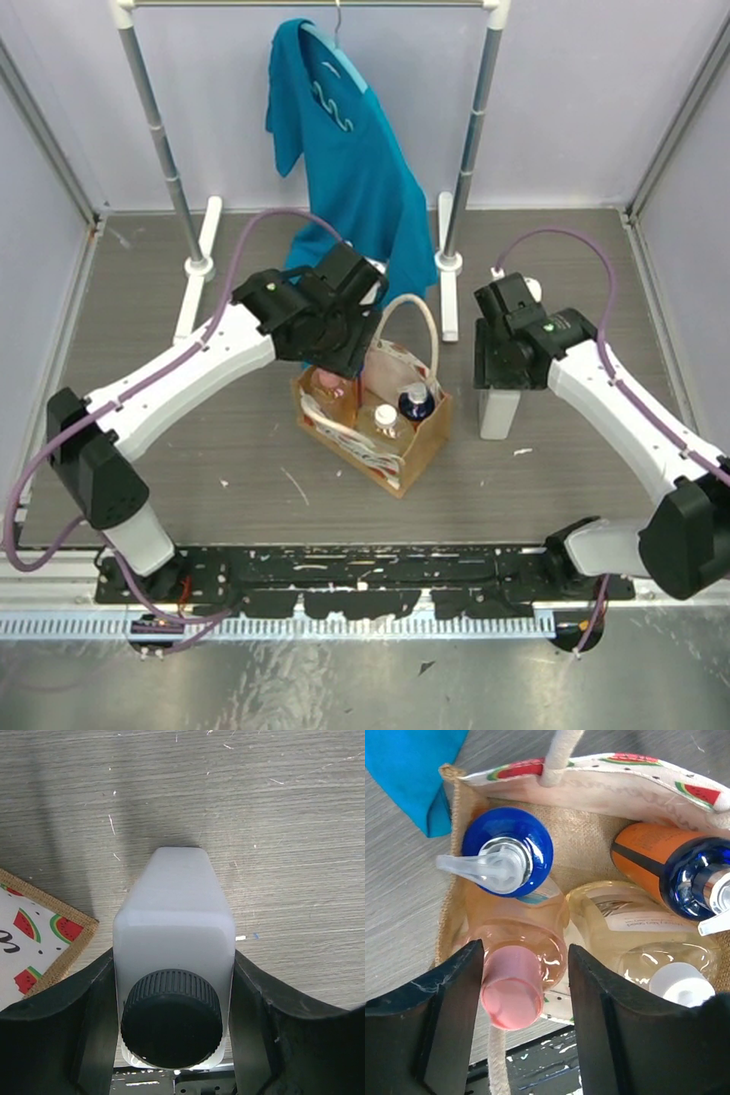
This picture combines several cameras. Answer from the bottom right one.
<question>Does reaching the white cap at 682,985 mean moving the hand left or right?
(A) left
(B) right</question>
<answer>(B) right</answer>
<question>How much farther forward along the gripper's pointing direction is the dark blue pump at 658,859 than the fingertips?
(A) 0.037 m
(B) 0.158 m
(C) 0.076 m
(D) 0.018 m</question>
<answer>(C) 0.076 m</answer>
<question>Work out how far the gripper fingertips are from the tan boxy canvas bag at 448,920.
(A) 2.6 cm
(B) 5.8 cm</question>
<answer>(B) 5.8 cm</answer>
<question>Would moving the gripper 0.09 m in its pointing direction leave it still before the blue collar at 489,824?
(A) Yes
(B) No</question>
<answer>(B) No</answer>
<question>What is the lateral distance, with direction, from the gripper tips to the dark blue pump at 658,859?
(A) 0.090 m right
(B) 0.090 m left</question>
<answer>(A) 0.090 m right</answer>
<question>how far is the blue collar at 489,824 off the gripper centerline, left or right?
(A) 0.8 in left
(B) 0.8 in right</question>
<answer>(A) 0.8 in left</answer>
